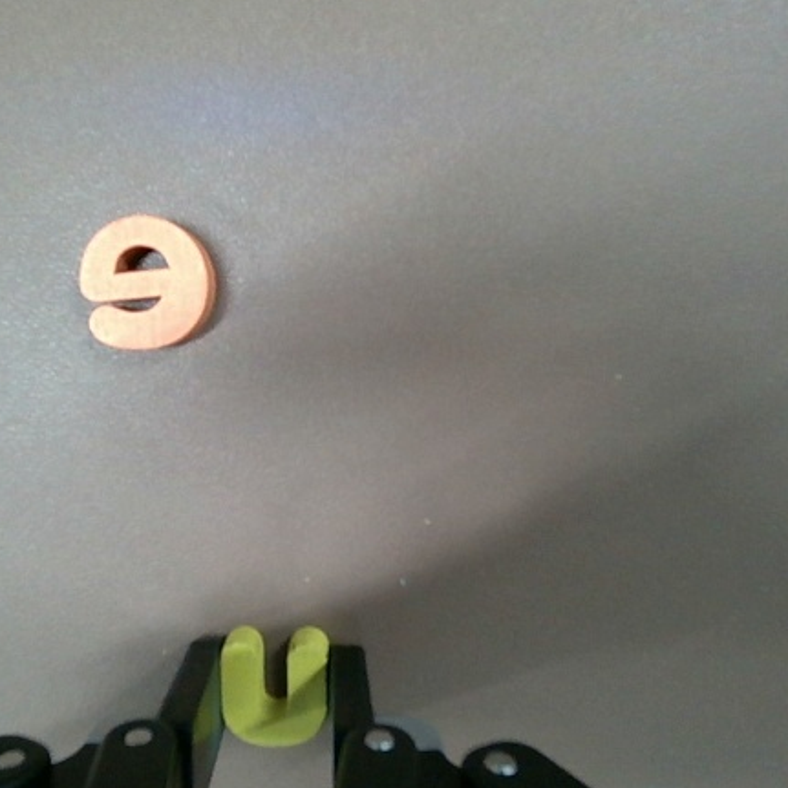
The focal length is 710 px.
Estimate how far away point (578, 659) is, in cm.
15.5
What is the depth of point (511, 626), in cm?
15.4
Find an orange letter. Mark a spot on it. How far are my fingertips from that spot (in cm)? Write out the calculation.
Where the fingertips would meet: pixel (280, 686), depth ≈ 16.4 cm
Orange letter: pixel (147, 282), depth ≈ 13.7 cm
Forward = object depth − fingertip depth = 13.7 − 16.4 = -2.7 cm
Right of the fingertips ≈ -2.4 cm
Down from the fingertips ≈ -8.8 cm
Total distance = √(forward² + right² + down²) = √((-2.7)² + (-2.4)² + (-8.8)²) = 9.5 cm
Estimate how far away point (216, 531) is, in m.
0.154
